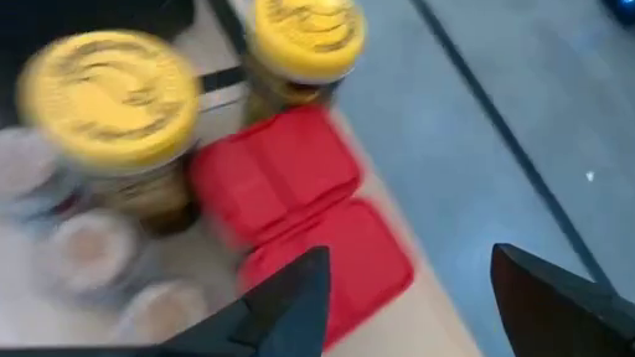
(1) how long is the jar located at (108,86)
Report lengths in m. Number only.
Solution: 0.067
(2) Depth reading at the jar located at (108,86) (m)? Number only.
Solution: 0.131
